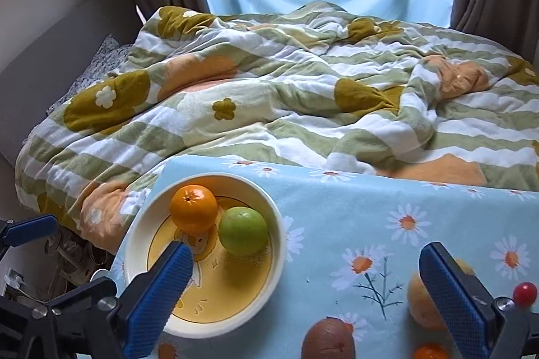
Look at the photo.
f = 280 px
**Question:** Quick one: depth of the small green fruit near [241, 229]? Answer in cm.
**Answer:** The camera is 26.6 centimeters from the small green fruit near [241, 229].

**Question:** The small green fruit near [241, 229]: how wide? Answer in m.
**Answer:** Maybe 0.052 meters.

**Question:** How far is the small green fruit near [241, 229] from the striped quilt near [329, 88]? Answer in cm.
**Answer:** About 51.6 centimeters, straight-line.

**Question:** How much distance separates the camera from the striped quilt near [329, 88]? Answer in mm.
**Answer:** The depth is 690 millimeters.

